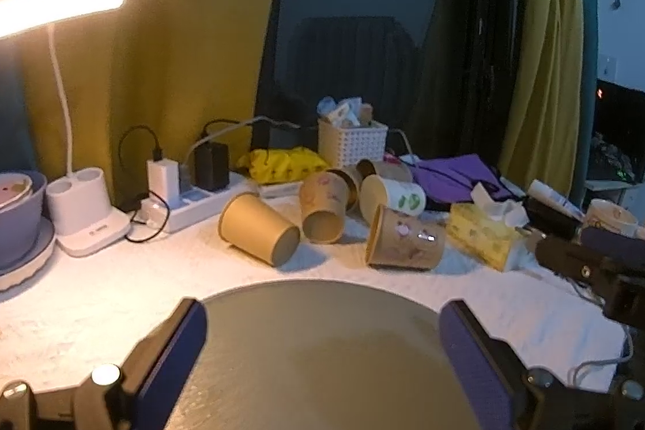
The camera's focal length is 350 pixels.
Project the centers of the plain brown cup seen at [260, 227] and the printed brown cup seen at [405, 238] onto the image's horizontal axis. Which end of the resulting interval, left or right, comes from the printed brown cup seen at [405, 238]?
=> Right
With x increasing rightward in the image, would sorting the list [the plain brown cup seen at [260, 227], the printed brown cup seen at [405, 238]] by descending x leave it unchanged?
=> No
